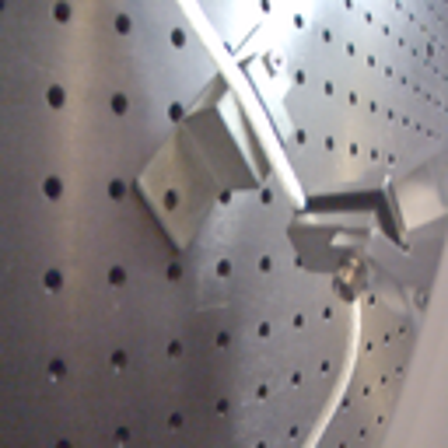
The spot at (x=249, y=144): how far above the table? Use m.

0.028m

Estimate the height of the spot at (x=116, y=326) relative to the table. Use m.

0.000m

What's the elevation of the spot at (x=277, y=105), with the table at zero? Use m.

0.027m

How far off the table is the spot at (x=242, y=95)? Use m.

0.033m

